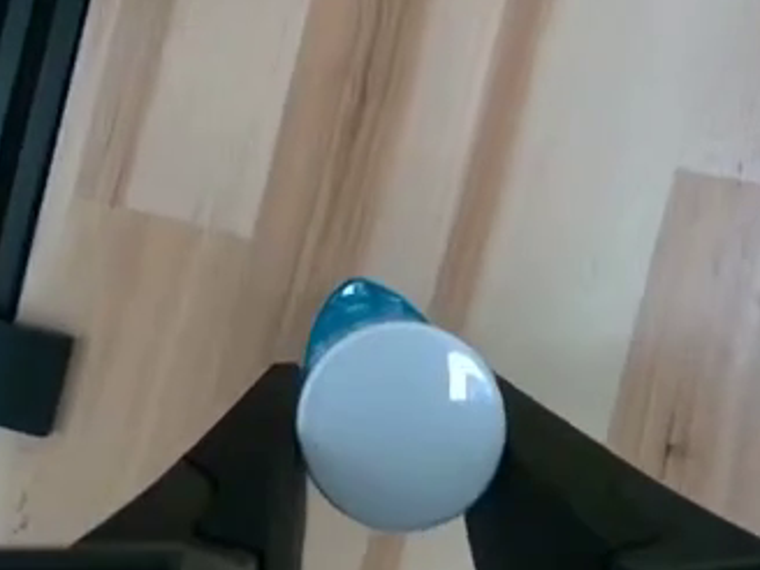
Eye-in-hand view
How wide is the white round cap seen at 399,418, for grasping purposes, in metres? 0.022m.
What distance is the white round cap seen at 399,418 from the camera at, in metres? 0.079m.
